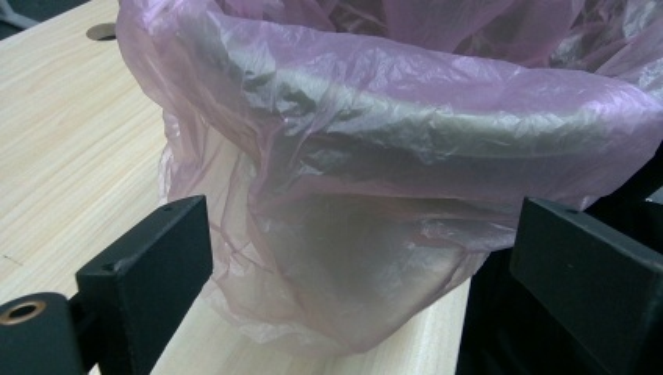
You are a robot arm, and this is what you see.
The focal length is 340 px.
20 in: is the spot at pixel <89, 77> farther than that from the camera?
No
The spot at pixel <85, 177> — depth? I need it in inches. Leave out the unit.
12.0
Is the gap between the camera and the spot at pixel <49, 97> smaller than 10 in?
No
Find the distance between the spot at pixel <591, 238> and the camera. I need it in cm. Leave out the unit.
6.4
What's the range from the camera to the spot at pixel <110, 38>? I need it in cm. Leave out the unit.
47.6
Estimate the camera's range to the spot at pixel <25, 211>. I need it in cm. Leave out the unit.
27.8
